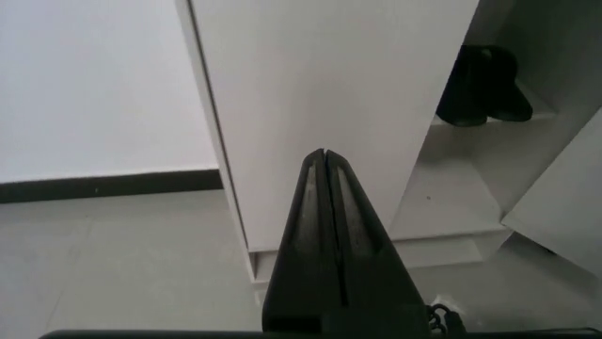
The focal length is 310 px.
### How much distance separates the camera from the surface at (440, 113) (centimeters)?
About 45.9 cm

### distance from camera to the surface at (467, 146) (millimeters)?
About 704 mm

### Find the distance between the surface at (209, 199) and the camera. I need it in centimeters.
About 78.6 cm

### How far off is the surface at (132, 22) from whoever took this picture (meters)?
About 0.509 m

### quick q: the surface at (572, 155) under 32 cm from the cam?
Nope

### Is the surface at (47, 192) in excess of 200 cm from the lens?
Nope

